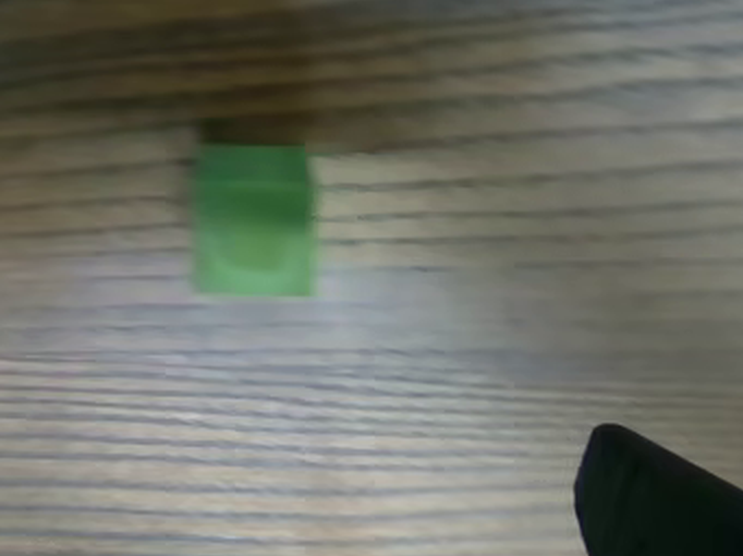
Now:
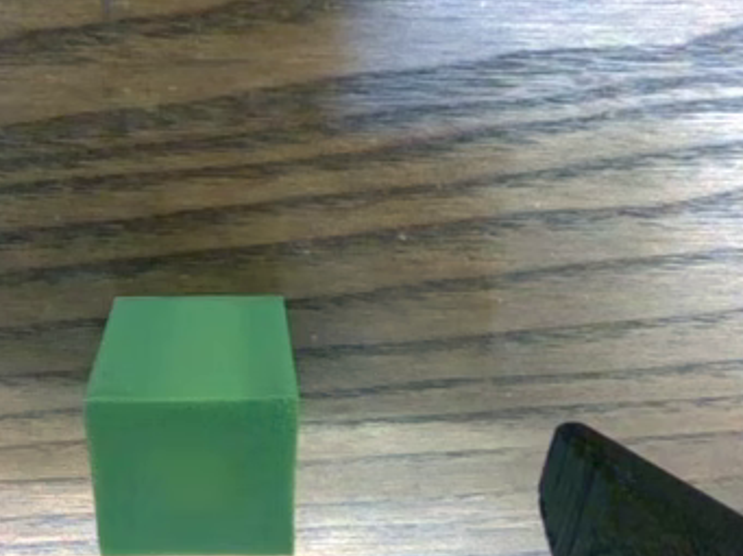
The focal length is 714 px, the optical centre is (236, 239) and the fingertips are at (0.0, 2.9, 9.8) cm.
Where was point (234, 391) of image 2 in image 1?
[279, 185]
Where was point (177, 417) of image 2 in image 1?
[245, 198]
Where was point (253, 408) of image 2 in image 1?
[289, 196]
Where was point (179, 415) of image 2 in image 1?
[246, 196]
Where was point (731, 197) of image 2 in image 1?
[602, 90]
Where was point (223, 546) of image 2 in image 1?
[267, 291]
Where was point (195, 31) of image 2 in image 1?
out of view
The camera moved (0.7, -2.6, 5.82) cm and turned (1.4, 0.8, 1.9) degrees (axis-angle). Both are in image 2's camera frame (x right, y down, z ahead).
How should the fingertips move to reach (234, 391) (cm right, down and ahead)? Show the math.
Same point in image 1: (279, 185)
Lens distortion: small
With the camera's turn undone = (279, 185) rotated by (-1.4, -0.8, -1.9) degrees = (267, 201)
Shift in y = 201 − 391 = -190 px
Pixels from centre = 201 − 239 = -38 px
Depth = (focal length × move down − pixels from centre × move ahead) ÷ shift = (714 × (-2.6) − (-38) × 5.82) ÷ (-190) = (-1856.4 − (-221.16)) ÷ (-190) = -1635.24 ÷ (-190) = 8.6 cm
Right of the camera = (x − centre x) × depth ÷ focal length = (234 − 236) × 8.6 ÷ 714 = 0.0 cm
Down from the camera = (y − centre y) × depth ÷ focal length = (391 − 239) × 8.6 ÷ 714 = 1.8 cm
From the fingertips = (right, down, depth) − fingertips = (0.0, 1.8, 8.6) − (0.0, 2.9, 9.8) = (0.0, -1.1, -1.2) cm
Would closing now pinch that exact spot? maybe
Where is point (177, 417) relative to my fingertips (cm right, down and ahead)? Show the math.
Same point in image 1: (245, 198)
Lens distortion: small
With the camera's turn undone = (245, 198) rotated by (-1.4, -0.8, -1.9) degrees = (234, 215)
Shift in y = 215 − 417 = -202 px
Pixels from centre = 215 − 239 = -24 px
Depth = (focal length × move down − pixels from centre × move ahead) ÷ shift = (714 × (-2.6) − (-24) × 5.82) ÷ (-202) = (-1856.4 − (-139.68)) ÷ (-202) = -1716.72 ÷ (-202) = 8.5 cm
Right of the camera = (x − centre x) × depth ÷ focal length = (177 − 236) × 8.5 ÷ 714 = -0.7 cm
Down from the camera = (y − centre y) × depth ÷ focal length = (417 − 239) × 8.5 ÷ 714 = 2.1 cm
From the fingertips = (right, down, depth) − fingertips = (-0.7, 2.1, 8.5) − (0.0, 2.9, 9.8) = (-0.7, -0.8, -1.3) cm
Would closing now pinch that exact spot? maybe
